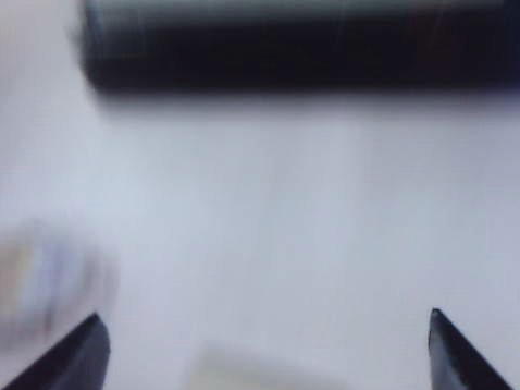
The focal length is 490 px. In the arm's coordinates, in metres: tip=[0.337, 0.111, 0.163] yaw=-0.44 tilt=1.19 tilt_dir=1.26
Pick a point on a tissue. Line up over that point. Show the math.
Tissue: pixel (252, 374)
Where the gripper would land: below the image
Error right in the image ≈ -0.069 m
Error up in the image ≈ 0.016 m
Image right, in the arm's axes = (cos(yaw), sin(yaw)) = (cos(-0.44), sin(-0.44)) = (0.905, -0.426)
Image up, in the arm's axes = (-sin(yaw), cos(yaw)) = (0.426, 0.905)
Move = error right * image right + error up * image up = -0.069 * (0.905, -0.426) + 0.016 * (0.426, 0.905) = (-0.056, 0.044) m
Target = tip + move = (0.337, 0.111) + (-0.056, 0.044) = (0.281, 0.155) m
Length of the move = sqrt((-0.056)^2 + 0.044^2) = 0.071 m
Lined up already (within 0.02 m)? 0.071 >= 0.02, so no
